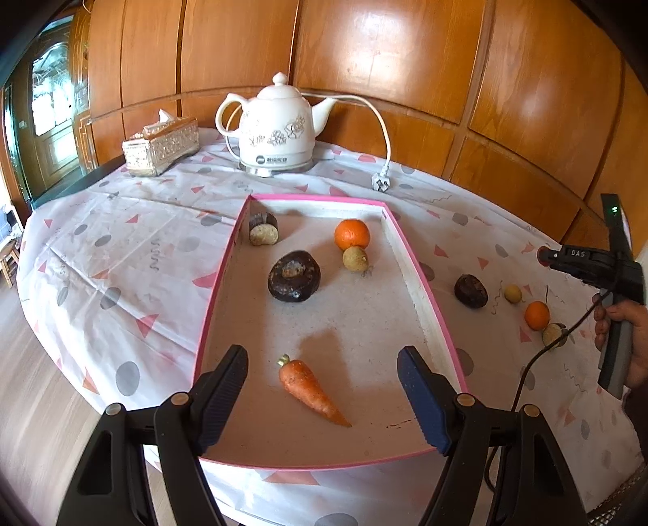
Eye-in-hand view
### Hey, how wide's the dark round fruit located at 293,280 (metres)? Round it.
To fit around the dark round fruit located at 293,280, the fingers should spread 0.05 m.

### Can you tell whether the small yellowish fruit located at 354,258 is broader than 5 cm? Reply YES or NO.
NO

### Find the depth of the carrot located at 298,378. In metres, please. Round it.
The camera is separated from the carrot located at 298,378 by 0.15 m.

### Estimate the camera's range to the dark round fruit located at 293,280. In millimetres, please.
The camera sees the dark round fruit located at 293,280 at a depth of 209 mm.

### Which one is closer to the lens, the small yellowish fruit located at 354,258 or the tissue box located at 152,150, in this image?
From the camera's viewpoint, the closer of the small yellowish fruit located at 354,258 and the tissue box located at 152,150 is the small yellowish fruit.

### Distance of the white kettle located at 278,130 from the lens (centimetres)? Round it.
In this image, the depth of the white kettle located at 278,130 is roughly 36 cm.

